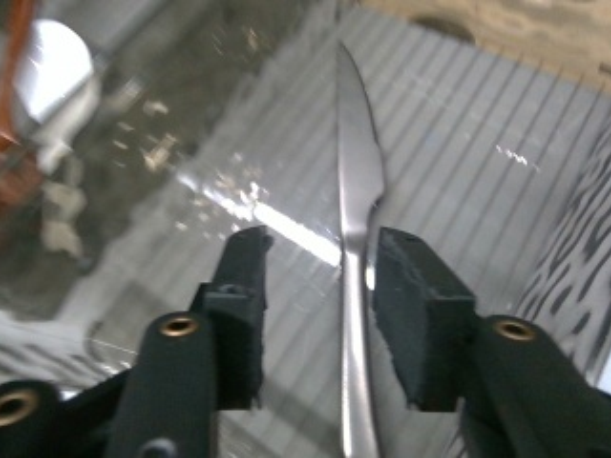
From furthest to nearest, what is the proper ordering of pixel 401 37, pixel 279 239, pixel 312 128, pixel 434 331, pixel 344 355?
pixel 401 37 > pixel 312 128 > pixel 279 239 > pixel 344 355 > pixel 434 331

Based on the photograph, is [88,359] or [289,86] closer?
[88,359]

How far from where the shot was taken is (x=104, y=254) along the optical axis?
0.191 meters

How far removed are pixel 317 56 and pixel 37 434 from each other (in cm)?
22.6

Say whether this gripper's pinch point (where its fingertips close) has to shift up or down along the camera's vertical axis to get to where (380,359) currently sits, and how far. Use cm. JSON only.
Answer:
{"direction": "down", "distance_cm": 4.6}

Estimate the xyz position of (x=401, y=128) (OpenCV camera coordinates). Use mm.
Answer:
(48, -50, 212)

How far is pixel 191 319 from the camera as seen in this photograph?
0.070 metres

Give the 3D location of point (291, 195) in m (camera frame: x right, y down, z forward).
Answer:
(-0.007, -0.016, 0.201)

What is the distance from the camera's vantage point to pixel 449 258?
0.605 ft

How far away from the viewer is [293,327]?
17.6cm

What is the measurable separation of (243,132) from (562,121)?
0.157 meters

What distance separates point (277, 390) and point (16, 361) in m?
0.093

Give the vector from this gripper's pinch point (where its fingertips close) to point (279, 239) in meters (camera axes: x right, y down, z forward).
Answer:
(-0.014, -0.002, 0.079)

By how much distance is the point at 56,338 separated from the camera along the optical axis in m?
0.178

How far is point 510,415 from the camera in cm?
5.4

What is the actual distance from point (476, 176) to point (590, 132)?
61 millimetres

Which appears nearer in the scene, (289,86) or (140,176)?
(140,176)

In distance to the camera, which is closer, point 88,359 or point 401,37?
point 88,359

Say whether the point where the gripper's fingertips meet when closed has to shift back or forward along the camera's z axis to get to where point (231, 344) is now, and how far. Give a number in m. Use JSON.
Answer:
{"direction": "back", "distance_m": 0.042}

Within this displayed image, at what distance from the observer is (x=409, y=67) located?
0.227 metres

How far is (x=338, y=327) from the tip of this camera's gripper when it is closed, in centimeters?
7.2

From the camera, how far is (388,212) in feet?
0.639

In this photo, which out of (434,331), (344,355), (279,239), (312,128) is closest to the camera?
(434,331)

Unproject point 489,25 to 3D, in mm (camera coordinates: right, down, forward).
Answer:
(98, -109, 227)

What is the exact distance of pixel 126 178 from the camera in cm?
17.6

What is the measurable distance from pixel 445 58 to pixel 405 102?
0.037 meters

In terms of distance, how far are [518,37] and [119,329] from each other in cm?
24.7
